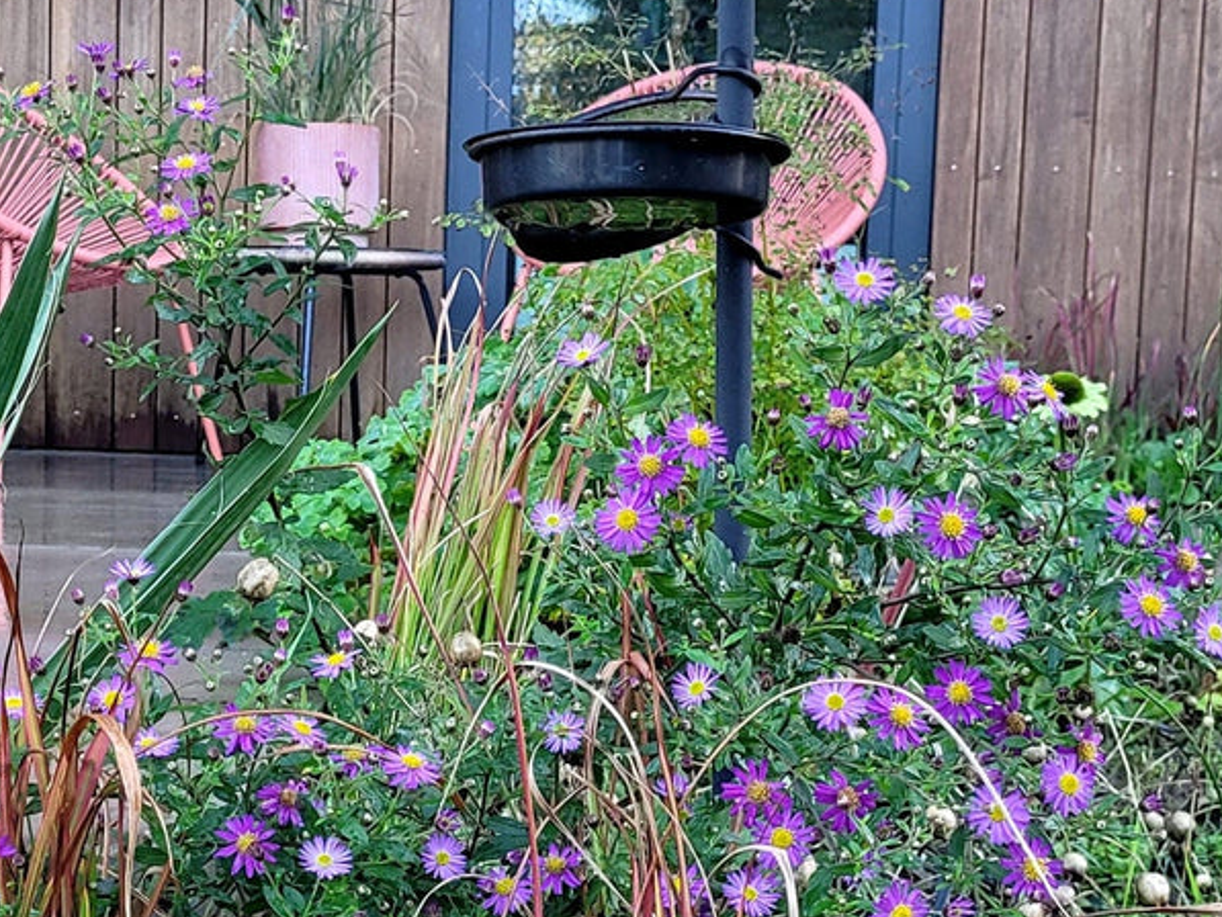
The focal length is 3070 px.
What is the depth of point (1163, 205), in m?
6.030
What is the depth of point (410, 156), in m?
5.937
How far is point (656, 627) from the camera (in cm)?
279.4
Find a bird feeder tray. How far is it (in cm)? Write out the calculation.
Location: (625, 175)
Edges: (486, 195), (789, 154)
Span in the image = sqrt((789 - 486)^2 + (195 - 154)^2) = 306 px
Actual span ≈ 27.8 cm
Distance from the camera = focal length * actual span / span in the image = 3070 * 27.8 / 306 = 278.9 cm
